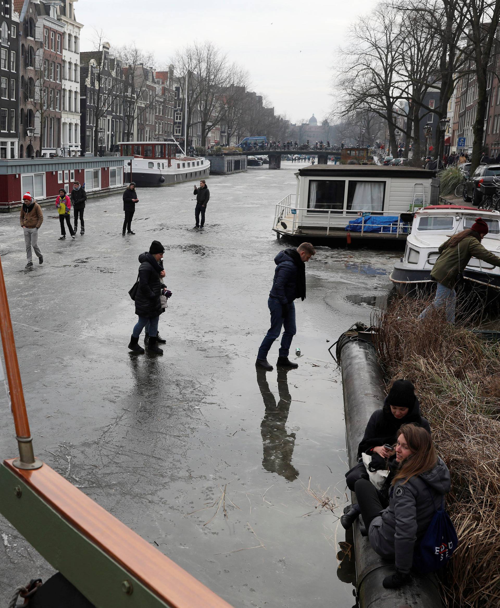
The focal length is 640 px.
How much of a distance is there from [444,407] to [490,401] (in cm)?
56

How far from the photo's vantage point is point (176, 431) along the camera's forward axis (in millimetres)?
6691

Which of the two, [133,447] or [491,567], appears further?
[133,447]

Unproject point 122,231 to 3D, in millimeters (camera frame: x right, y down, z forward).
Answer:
(-4352, -2468, 22047)

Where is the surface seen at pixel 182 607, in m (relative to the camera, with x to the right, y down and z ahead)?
(-0.16, 0.72, 1.53)

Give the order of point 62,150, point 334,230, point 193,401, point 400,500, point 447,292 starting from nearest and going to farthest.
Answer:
point 400,500 → point 193,401 → point 447,292 → point 334,230 → point 62,150

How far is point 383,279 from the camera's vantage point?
52.4 feet

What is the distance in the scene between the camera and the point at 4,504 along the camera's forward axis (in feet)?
6.38

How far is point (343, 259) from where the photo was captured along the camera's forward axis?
18625mm

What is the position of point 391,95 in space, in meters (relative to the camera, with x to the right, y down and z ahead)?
(9.86, -14.58, 45.00)

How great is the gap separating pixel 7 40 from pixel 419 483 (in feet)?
188

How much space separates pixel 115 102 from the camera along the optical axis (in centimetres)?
7719

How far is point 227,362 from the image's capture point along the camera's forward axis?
9.09m

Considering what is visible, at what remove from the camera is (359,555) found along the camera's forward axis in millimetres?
4270

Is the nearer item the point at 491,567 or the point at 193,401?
the point at 491,567

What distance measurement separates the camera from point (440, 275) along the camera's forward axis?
9273 mm

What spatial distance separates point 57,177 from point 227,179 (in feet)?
102

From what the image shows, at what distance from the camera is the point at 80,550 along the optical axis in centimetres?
175

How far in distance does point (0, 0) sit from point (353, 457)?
2189 inches

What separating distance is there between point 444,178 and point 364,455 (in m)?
31.6

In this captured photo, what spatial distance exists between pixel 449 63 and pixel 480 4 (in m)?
8.37

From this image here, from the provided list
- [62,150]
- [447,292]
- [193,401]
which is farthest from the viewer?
[62,150]

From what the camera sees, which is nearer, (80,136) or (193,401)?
(193,401)
